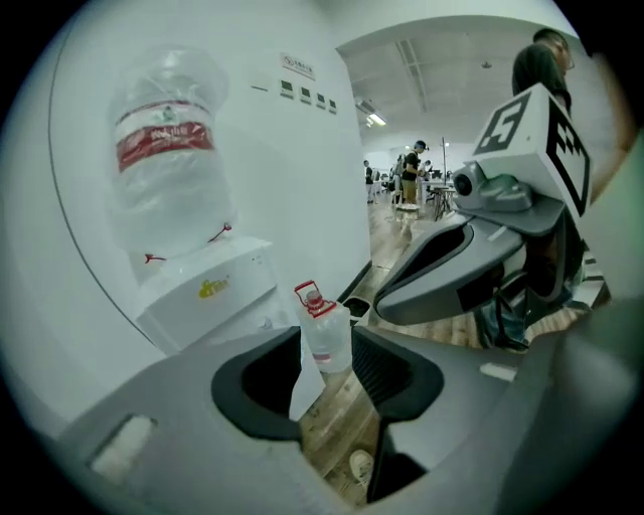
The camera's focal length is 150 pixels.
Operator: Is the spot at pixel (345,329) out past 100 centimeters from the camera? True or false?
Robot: false
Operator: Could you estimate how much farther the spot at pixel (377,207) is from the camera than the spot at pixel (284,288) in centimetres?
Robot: 421.5
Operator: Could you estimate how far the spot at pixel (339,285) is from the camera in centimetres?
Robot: 115.7
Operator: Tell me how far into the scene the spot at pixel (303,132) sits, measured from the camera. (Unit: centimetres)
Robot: 64.3
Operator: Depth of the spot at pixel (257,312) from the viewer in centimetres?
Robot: 34.1
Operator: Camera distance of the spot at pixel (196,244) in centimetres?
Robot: 26.6
